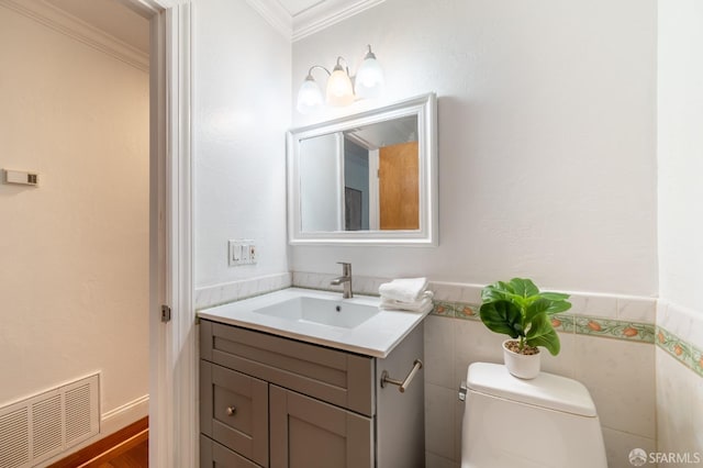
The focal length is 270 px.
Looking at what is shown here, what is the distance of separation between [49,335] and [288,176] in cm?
150

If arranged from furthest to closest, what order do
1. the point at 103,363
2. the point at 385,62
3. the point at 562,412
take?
the point at 103,363 > the point at 385,62 > the point at 562,412

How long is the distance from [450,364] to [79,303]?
200 cm

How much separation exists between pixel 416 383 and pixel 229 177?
1.21 m

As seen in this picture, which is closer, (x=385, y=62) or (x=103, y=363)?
(x=385, y=62)

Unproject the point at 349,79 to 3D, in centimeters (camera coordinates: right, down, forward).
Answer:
(-1, -79, 140)

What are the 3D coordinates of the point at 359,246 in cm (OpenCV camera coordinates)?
(4, 6, 139)

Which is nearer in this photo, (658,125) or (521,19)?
(658,125)

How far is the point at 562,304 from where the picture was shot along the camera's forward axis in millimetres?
788

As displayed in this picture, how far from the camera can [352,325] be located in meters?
1.26

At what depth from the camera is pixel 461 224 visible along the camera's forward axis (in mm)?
1154

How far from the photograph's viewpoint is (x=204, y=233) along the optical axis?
3.79ft

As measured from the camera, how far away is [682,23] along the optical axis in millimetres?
749

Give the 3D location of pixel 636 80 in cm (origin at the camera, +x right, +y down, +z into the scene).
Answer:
(92, -50, 89)

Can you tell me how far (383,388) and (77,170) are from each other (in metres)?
1.98

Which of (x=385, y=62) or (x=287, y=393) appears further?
(x=385, y=62)

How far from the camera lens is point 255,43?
1401 millimetres

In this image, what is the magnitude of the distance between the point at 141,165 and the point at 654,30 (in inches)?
101

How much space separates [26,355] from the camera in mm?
1356

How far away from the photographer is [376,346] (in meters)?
0.76

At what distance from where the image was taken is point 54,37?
1455 millimetres

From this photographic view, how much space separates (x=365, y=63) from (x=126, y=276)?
192 centimetres

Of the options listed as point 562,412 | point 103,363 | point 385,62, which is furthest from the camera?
point 103,363
